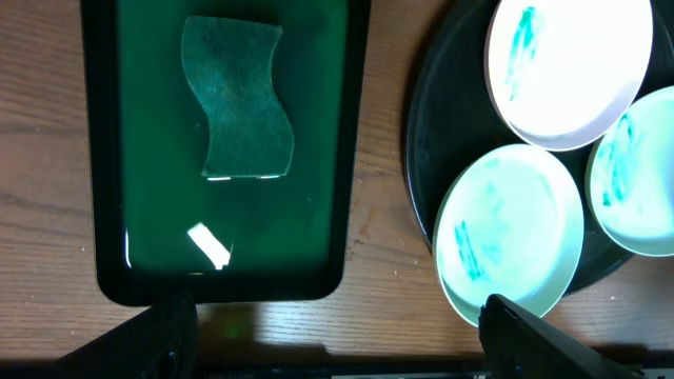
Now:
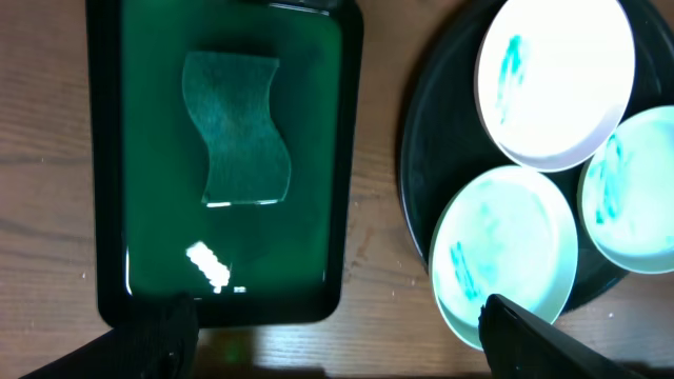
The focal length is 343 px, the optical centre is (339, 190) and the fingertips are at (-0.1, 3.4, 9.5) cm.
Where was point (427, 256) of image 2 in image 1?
[430, 235]
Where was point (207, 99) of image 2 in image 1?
[207, 67]
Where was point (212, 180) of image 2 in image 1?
[212, 153]
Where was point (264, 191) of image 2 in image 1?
[266, 165]
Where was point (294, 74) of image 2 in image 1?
[298, 44]
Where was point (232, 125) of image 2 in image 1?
[233, 95]
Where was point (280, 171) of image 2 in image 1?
[283, 144]
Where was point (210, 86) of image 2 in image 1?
[210, 54]
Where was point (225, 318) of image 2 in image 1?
[226, 296]
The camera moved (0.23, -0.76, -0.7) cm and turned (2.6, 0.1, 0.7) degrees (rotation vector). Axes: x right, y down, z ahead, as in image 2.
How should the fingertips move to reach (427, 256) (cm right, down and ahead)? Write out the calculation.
Match in image 1: (430, 235)
Lens distortion: small
Corrected for the turn = (430, 235) rotated by (-2.6, -0.1, -0.7) degrees = (431, 250)
Parallax in y = 250 − 256 = -6 px, too small to triangulate
Depth ≈ 33.8 cm
Right of the camera = (x − centre x) × depth / focal length = (427 − 339) × 33.8 / 343 = 8.7 cm
Down from the camera = (y − centre y) × depth / focal length = (256 − 190) × 33.8 / 343 = 6.5 cm
Offset = (right, down, depth) − fingertips = (8.7, 6.5, 33.8) − (-0.1, 3.4, 9.5) = (8.8, 3.1, 24.3) cm
If I closed now, would that point be between the fingertips? no
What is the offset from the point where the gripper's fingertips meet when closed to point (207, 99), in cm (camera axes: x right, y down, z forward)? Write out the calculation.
Match in image 1: (207, 67)
Lens distortion: small
Corrected for the turn = (207, 67) rotated by (-2.6, -0.1, -0.7) degrees = (207, 86)
Parallax in y = 86 − 99 = -13 px
Pixels from centre = 86 − 190 = -104 px
Depth = (focal length × move down − pixels from centre × move ahead) / parallax = (343 × (-0.76) − (-104) × (-0.7)) / (-13) = (-260.68 − 72.8) / (-13) = -333.48 / (-13) = 25.7 cm
Right of the camera = (x − centre x) × depth / focal length = (207 − 339) × 25.7 / 343 = -9.9 cm
Down from the camera = (y − centre y) × depth / focal length = (99 − 190) × 25.7 / 343 = -6.8 cm
Offset = (right, down, depth) − fingertips = (-9.9, -6.8, 25.7) − (-0.1, 3.4, 9.5) = (-9.8, -10.2, 16.2) cm
If I closed now, would that point be between the fingertips? no
